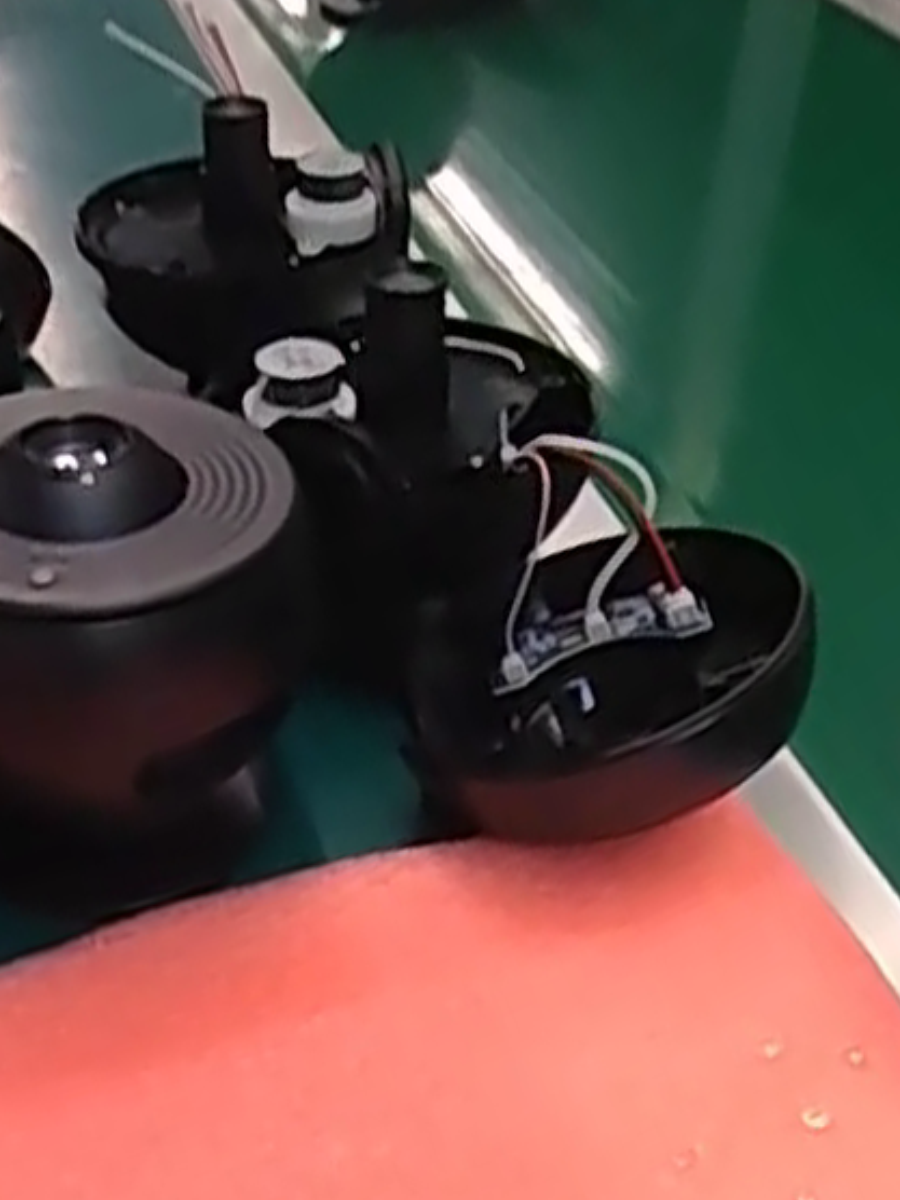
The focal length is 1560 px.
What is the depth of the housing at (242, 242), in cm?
57.0
